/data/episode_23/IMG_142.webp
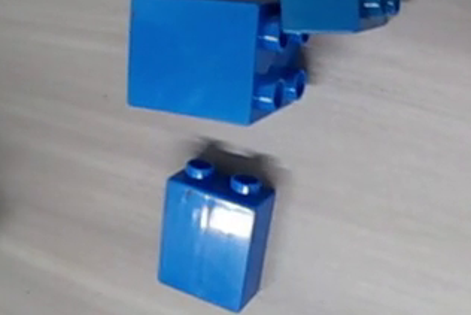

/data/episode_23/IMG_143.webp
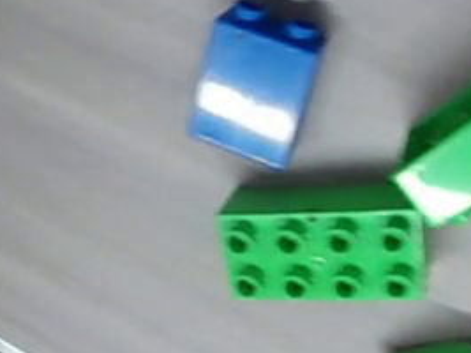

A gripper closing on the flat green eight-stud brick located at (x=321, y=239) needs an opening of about 0.037 metres.
